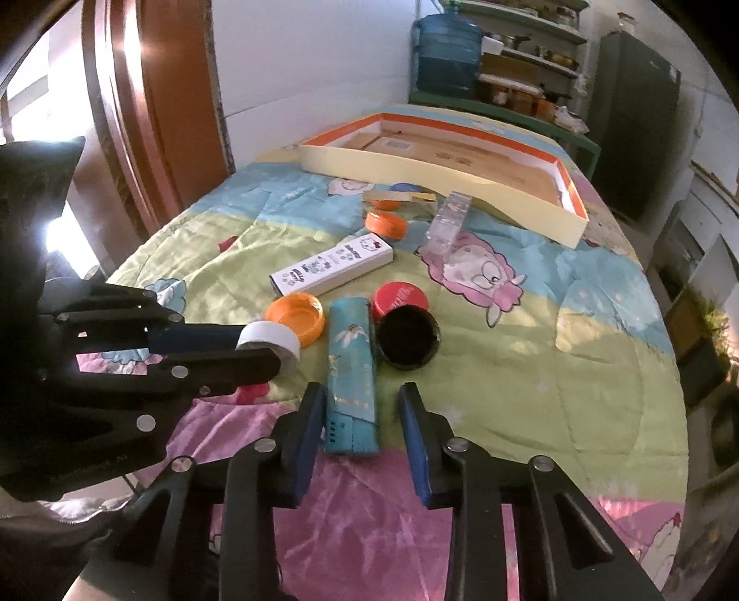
[request] The spot at pixel [558, 423] — depth (mm)?
[reply] 113
[request] What is the distance between the camera and the orange lid at [296, 317] (mm)? Answer 'None' if you can't see it.
[reply] 149
[request] Point to the white Hello Kitty box, then give the depth in mm. Answer 'None' if you can't see it.
[reply] [333, 268], 169 mm
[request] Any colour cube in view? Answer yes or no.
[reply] no
